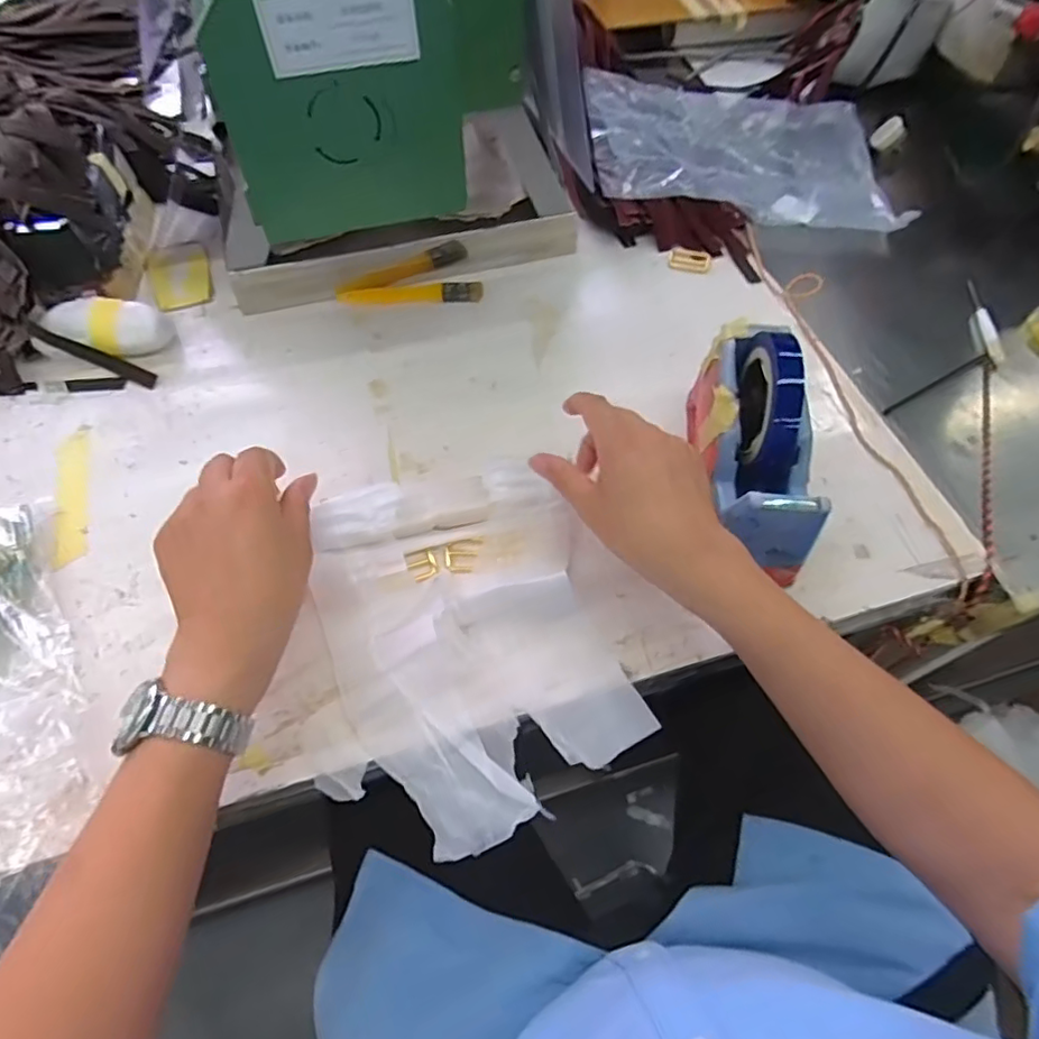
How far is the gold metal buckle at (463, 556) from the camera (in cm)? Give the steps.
Opposite edges: (444, 554), (479, 554)
Physical size ≈ 2.7 cm
Apparent size = 479 − 444 = 35 px
Focal length ≈ 630 px
Depth = focal length × physical size / apparent size = 630 × 2.7 / 35 = 48.6 cm
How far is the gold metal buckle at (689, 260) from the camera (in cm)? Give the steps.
Opposite edges: (668, 257), (711, 266)
Physical size ≈ 5.0 cm
Apparent size = √((711 − 668)² + (266 − 257)²) = 44 px
Depth = focal length × physical size / apparent size = 630 × 5.0 / 44 = 71.6 cm
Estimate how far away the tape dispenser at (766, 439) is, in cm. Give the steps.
Opposite edges: (737, 322), (783, 587)
Physical size ≈ 21.2 cm
Apparent size = √((783 − 737)² + (587 − 322)²) = 269 px
Depth = focal length × physical size / apparent size = 630 × 21.2 / 269 = 49.7 cm
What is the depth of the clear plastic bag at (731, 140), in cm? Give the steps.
Opposite edges: (595, 170), (920, 213)
Physical size ≈ 40.9 cm
Apparent size = √((920 − 595)² + (213 − 170)²) = 328 px
Depth = focal length × physical size / apparent size = 630 × 40.9 / 328 = 78.6 cm
